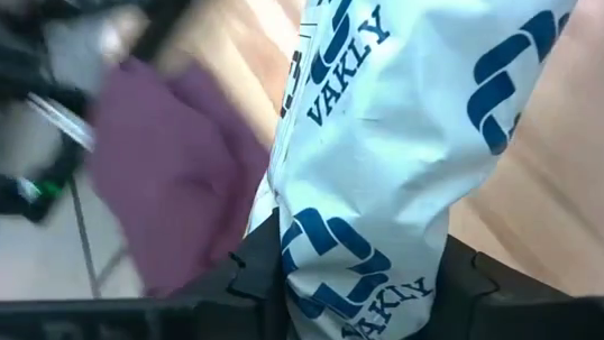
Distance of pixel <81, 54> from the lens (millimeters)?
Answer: 521 mm
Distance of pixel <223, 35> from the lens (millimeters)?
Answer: 441 mm
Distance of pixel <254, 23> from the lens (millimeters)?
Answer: 412 mm
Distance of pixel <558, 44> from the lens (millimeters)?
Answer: 229 mm
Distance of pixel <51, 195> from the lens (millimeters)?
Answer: 660 mm
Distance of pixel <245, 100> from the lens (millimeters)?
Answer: 403 mm
